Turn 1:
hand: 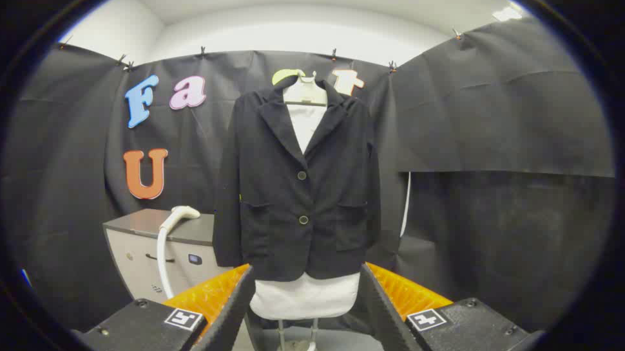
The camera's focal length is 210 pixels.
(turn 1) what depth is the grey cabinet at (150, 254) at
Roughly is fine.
458 mm
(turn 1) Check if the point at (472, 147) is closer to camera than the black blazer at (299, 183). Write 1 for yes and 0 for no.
0
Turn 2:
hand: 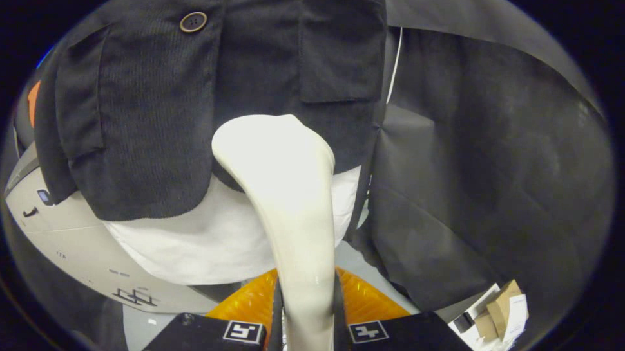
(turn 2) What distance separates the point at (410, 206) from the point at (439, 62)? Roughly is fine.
611 mm
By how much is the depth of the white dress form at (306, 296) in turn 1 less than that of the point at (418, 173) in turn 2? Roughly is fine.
202 mm
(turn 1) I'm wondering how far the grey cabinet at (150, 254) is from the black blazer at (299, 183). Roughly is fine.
549 mm
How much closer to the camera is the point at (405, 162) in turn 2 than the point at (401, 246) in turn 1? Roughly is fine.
322 mm
